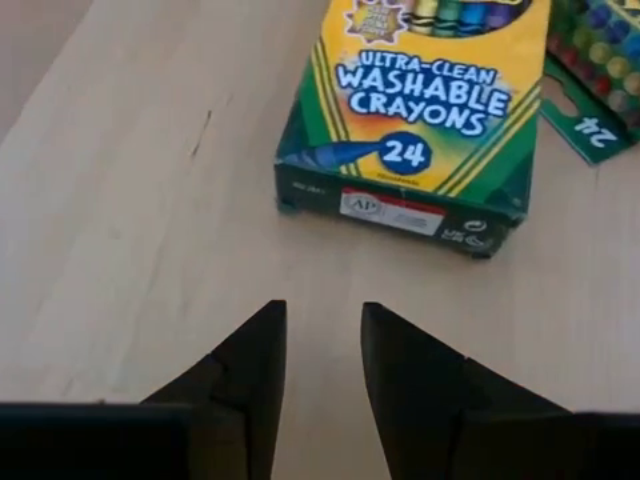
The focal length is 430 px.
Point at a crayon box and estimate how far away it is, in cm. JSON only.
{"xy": [406, 148], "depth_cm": 12.6}
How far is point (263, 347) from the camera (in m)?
0.08
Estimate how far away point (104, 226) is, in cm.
15.0
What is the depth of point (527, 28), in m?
0.14
